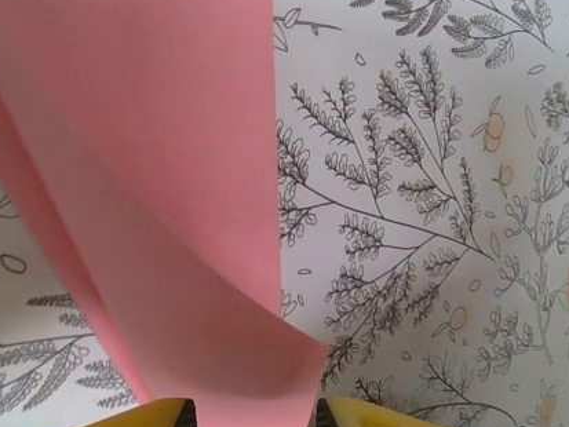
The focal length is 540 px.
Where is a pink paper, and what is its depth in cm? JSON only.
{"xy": [102, 61], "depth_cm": 10.7}
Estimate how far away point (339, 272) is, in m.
0.157
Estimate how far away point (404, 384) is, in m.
0.184
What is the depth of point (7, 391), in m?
0.111
